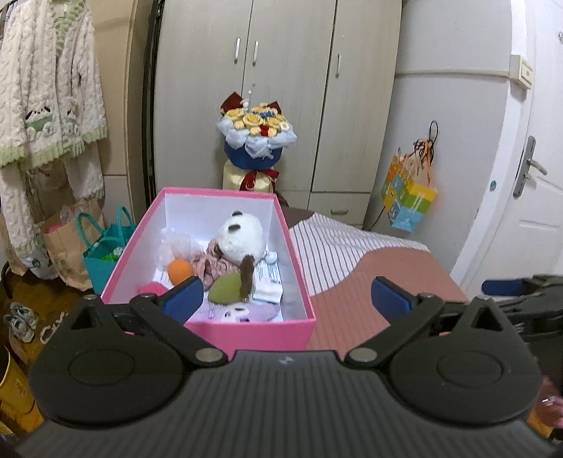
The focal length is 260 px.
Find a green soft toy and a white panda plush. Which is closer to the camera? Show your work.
Green soft toy: at (225, 288), depth: about 31.4 cm
White panda plush: at (241, 234), depth: about 36.1 cm
Compare the depths: 31.4 < 36.1
Answer: green soft toy
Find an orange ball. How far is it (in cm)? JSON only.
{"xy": [180, 269], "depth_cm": 36.1}
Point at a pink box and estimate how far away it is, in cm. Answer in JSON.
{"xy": [196, 212], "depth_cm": 45.4}
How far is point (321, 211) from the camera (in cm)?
130.9
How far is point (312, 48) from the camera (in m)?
0.921
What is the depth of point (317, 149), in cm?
114.3
